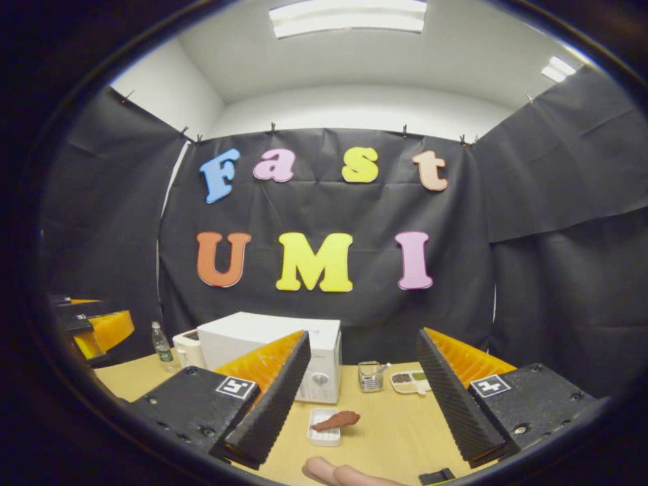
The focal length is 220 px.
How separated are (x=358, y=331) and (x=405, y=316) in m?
0.230

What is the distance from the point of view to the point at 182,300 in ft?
3.009

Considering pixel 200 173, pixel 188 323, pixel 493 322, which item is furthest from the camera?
pixel 200 173

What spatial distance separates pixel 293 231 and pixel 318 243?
13.9 cm

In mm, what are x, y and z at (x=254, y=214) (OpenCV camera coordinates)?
(-356, -161, 1053)

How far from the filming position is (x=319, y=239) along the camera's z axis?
1022 millimetres

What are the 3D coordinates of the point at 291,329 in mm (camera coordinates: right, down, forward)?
(-114, 313, 636)

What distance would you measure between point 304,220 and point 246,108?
61.44 inches

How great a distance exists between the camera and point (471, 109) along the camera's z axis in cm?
130.2

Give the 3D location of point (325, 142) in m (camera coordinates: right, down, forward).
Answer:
(-0.010, -0.662, 1.125)

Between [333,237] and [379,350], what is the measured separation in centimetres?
65.0

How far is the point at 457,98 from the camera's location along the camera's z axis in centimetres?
135.9

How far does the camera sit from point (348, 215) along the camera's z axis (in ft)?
3.369

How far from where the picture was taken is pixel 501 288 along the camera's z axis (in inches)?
29.68

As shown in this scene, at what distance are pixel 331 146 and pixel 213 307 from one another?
115.4 cm

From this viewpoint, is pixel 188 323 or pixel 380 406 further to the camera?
pixel 188 323

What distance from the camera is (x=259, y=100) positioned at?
1.565m

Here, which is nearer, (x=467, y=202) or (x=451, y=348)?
(x=451, y=348)

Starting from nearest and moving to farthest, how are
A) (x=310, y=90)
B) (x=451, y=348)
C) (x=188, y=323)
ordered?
1. (x=451, y=348)
2. (x=188, y=323)
3. (x=310, y=90)

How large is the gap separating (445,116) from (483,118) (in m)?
0.478

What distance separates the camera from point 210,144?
1.114m

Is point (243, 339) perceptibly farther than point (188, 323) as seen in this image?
No

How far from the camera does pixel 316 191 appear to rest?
3.499 ft
